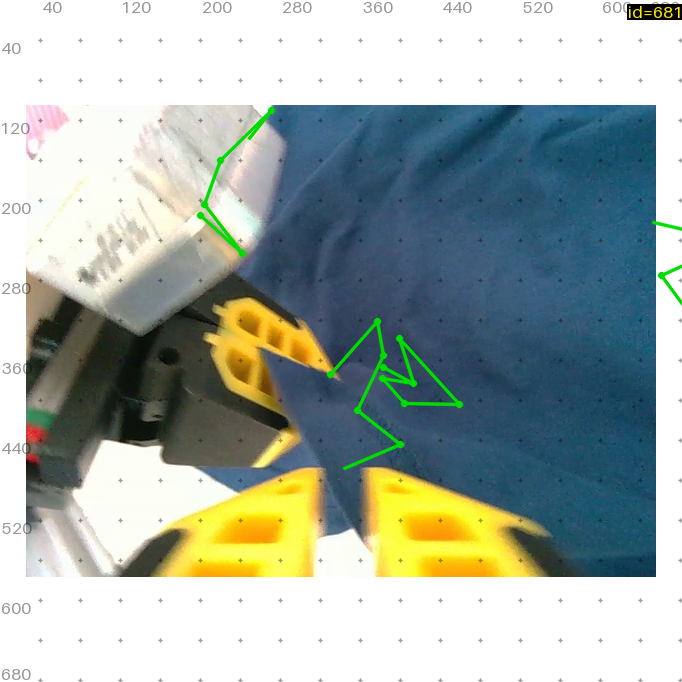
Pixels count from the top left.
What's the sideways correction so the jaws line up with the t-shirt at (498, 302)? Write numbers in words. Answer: Right by eight centimetres
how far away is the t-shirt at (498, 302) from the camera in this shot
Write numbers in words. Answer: Twenty-one centimetres
